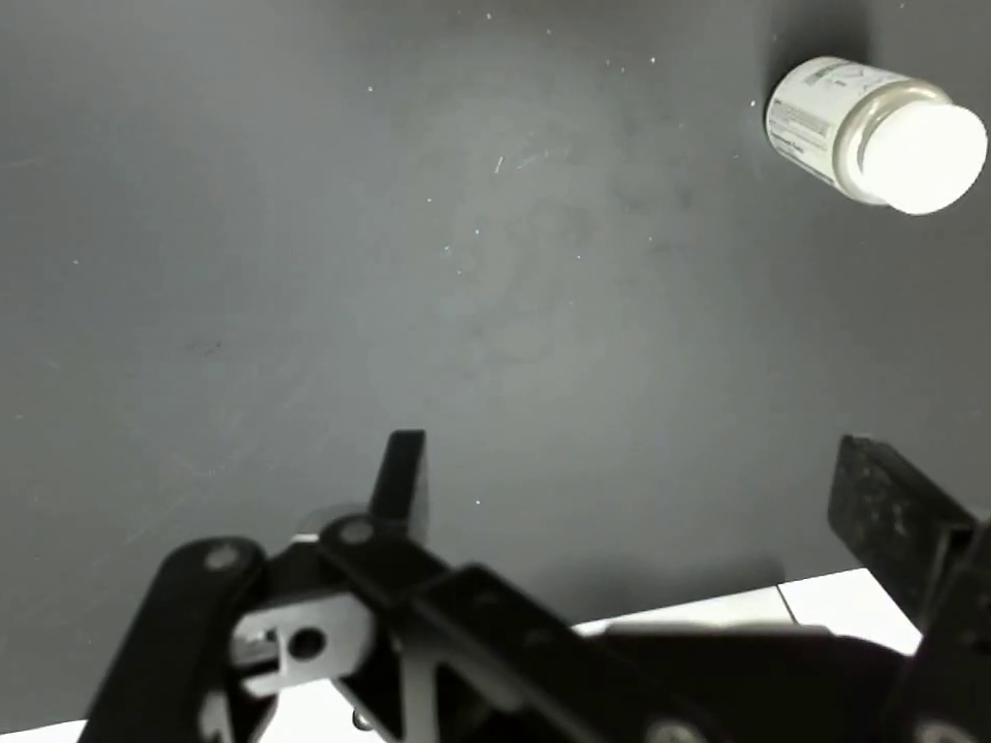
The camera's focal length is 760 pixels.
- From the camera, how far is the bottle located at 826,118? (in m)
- Around 0.318 meters
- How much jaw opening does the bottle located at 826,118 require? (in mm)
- Around 50 millimeters
